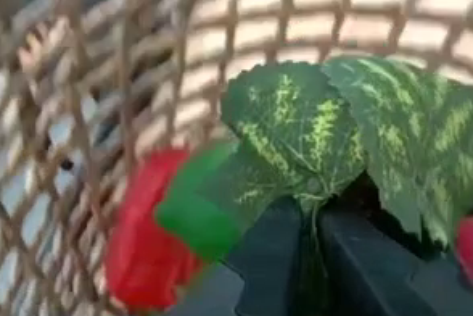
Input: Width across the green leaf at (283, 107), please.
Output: I'd put it at 2.0 centimeters.
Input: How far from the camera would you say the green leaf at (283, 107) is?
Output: Roughly 10.3 centimeters from the viewpoint.
